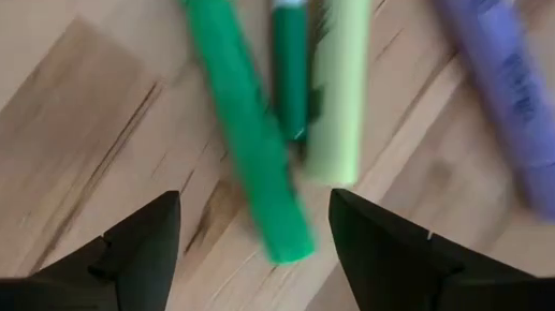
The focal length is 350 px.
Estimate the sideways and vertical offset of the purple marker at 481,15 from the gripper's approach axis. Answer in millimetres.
84 millimetres right, then 55 millimetres up
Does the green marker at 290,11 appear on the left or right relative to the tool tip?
right
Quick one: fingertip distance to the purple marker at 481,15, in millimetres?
109 millimetres
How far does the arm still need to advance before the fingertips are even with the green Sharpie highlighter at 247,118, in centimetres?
2.0 centimetres
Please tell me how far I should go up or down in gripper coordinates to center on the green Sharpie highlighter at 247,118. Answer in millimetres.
22 millimetres up
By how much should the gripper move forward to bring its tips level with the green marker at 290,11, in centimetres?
3.6 centimetres
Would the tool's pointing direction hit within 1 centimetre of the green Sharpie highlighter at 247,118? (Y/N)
N
